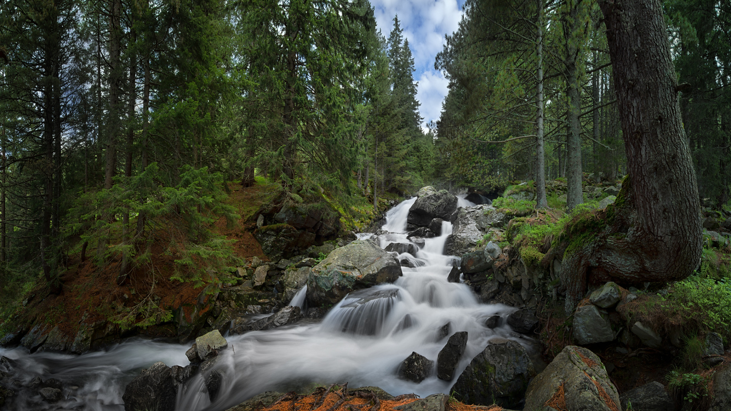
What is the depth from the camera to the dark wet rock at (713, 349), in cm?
336.3
